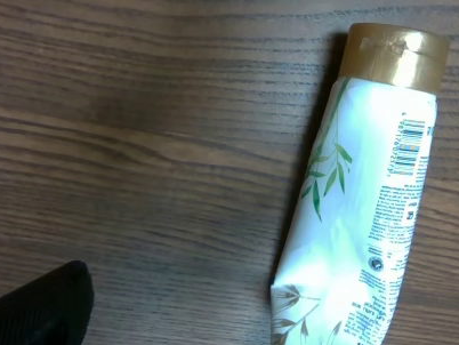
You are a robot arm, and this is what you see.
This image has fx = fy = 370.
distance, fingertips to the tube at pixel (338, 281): 10.7 cm
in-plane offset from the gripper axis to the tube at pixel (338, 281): right by 2.9 cm, then down by 7.3 cm
